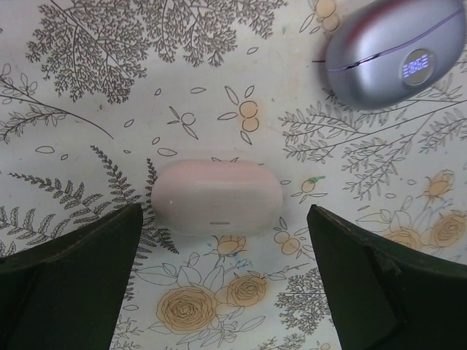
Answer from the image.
Input: On which side, left or right, of the fingers is the closed glossy purple case seen at (x=394, y=51)? Return JSON.
Output: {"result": "right"}
Input: Approach-axis distance from fingertips to the closed glossy purple case seen at (x=394, y=51), please. [mm] Return JSON.
Output: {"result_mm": 39}
Input: Give the horizontal offset in the image from the fingertips to the closed pale pinkish-white oval case seen at (x=217, y=195). [mm] Return JSON. Count right as positive.
Output: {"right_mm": -4}
